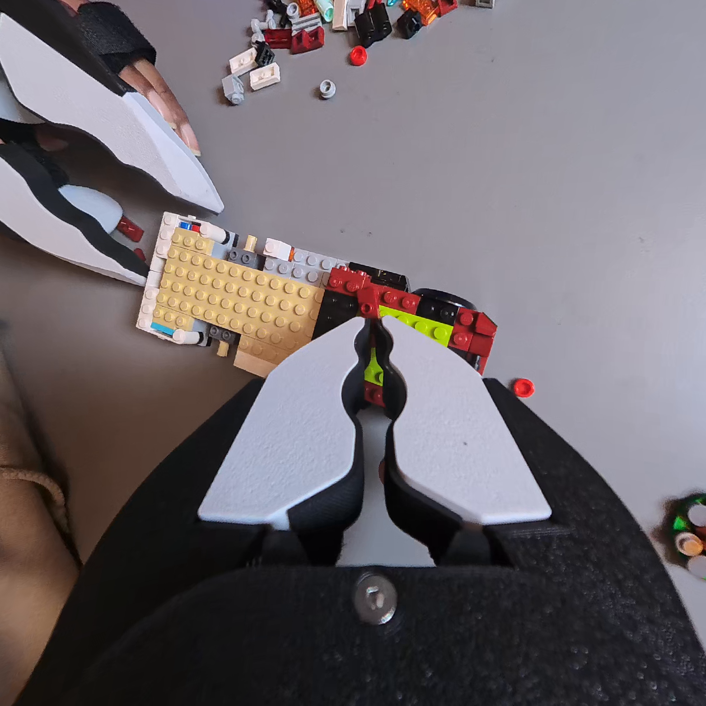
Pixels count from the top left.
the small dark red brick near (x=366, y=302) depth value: 146 millimeters
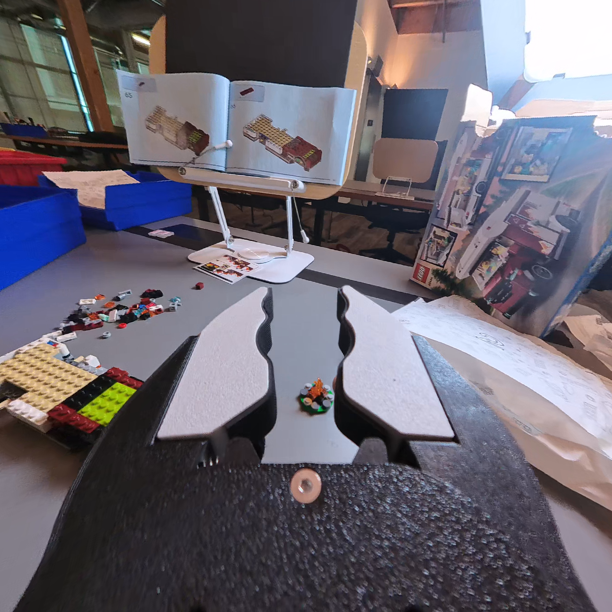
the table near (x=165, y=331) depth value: 317 millimeters
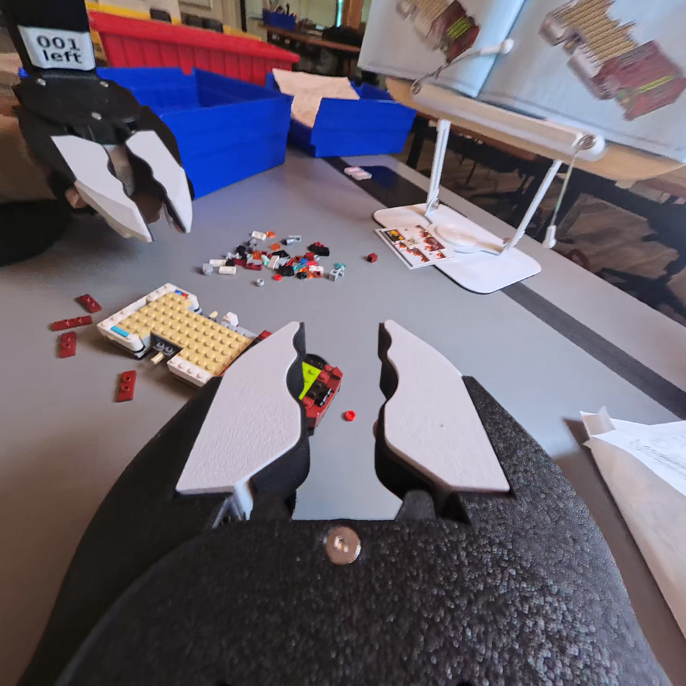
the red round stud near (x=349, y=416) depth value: 214 millimeters
